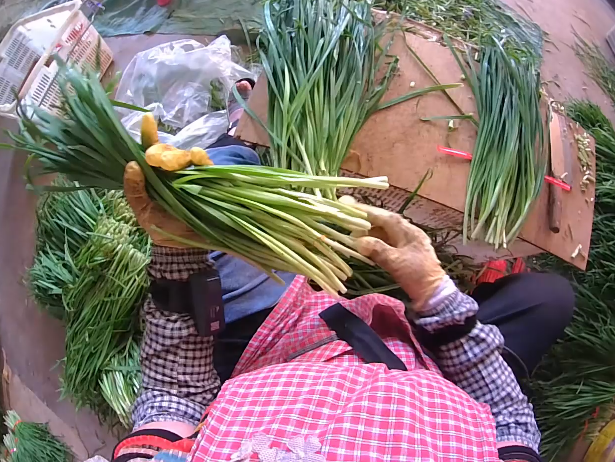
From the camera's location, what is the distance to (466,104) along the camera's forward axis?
1.608 feet

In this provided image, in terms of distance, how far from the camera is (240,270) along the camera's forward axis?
41.3 centimetres

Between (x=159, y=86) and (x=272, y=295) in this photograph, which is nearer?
(x=272, y=295)

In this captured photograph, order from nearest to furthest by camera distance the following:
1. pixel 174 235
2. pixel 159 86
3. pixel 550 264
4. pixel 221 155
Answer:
1. pixel 174 235
2. pixel 221 155
3. pixel 550 264
4. pixel 159 86

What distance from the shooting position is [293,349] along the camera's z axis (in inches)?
13.53

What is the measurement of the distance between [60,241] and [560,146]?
131.3 cm

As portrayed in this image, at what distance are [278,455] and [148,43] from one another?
140.6cm

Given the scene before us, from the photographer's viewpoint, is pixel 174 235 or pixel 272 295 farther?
pixel 272 295

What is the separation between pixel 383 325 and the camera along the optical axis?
37.6 cm

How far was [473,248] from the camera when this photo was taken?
0.739 metres

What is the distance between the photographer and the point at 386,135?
48.4 cm

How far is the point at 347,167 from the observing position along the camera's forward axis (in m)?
0.481

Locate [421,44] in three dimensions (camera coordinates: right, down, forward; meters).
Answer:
(0.233, -0.386, 0.513)

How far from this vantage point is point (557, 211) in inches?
17.58

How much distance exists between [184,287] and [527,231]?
57.6 centimetres

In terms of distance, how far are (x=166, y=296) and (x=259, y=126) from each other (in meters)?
0.318

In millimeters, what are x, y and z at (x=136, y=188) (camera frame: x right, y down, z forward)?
(-170, -45, 269)

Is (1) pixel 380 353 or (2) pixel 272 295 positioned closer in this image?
(1) pixel 380 353

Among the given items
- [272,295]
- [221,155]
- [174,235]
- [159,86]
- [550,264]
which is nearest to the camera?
[174,235]

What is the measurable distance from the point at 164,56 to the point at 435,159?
0.873 metres

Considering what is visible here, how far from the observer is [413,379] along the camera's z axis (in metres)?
0.225

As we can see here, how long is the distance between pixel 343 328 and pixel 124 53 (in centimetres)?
133.4

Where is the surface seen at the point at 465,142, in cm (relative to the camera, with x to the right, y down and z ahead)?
(28.5, -16.3, 48.2)
